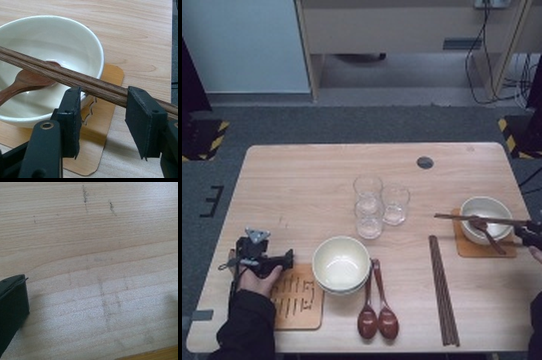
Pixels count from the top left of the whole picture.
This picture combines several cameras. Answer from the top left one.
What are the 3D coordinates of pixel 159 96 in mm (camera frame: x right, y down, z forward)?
(88, 10, 198)

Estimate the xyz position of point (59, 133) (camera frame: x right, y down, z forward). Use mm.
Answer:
(-12, 18, 64)

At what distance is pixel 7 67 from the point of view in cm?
17.8

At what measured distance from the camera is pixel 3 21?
0.925 ft

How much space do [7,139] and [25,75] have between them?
0.070 metres

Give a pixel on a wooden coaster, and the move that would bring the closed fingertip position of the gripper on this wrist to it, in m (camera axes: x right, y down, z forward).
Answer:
(107,122), offset (0.011, 0.031, 0.066)

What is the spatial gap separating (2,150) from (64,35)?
14.0cm

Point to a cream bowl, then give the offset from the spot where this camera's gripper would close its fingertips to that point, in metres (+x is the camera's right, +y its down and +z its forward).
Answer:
(33,41), offset (-0.074, -0.062, 0.074)

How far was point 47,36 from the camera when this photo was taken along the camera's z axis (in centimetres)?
18.6

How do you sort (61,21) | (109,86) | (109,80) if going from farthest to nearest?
1. (109,80)
2. (61,21)
3. (109,86)

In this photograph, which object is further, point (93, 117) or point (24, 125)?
point (93, 117)

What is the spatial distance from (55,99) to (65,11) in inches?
7.40

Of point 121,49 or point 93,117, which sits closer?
point 93,117

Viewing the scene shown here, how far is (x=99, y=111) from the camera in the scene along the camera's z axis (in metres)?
0.186

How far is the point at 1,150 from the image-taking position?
166mm

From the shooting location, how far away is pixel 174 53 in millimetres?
1070

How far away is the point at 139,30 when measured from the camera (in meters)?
0.267

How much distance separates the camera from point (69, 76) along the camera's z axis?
11.2cm

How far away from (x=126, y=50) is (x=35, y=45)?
0.130m
